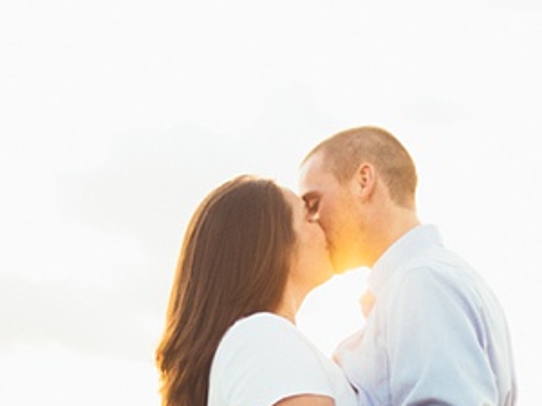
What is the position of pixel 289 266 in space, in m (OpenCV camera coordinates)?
(0.05, 0.17, 3.27)

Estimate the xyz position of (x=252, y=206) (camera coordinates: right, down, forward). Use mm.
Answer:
(-48, 11, 3247)

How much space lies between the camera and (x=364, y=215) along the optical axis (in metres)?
3.67

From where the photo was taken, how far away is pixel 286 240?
3260 millimetres

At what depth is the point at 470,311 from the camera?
10.4 feet

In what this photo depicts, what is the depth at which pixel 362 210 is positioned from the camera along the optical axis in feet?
12.0

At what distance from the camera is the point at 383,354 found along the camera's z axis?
3.36 metres

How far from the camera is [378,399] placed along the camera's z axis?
3.31 metres

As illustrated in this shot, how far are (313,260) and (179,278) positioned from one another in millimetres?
374

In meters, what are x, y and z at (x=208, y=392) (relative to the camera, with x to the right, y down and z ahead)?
(-0.16, 0.48, 3.17)

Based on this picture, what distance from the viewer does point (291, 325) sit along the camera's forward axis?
311 cm

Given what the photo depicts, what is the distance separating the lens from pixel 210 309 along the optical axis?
3189 millimetres

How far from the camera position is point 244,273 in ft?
10.4

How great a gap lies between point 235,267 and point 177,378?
1.05 feet
